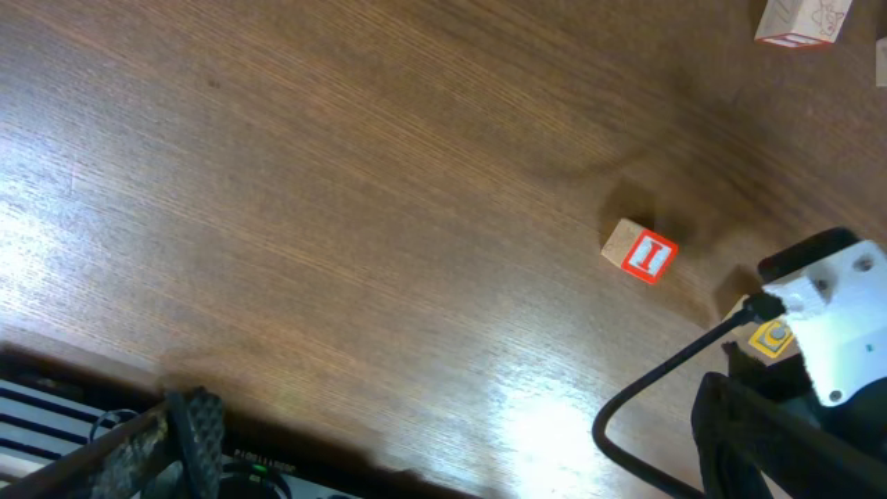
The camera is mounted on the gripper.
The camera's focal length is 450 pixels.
Do you know how far the fingertips are from the wooden block at (765,340)?
About 32.7 cm.
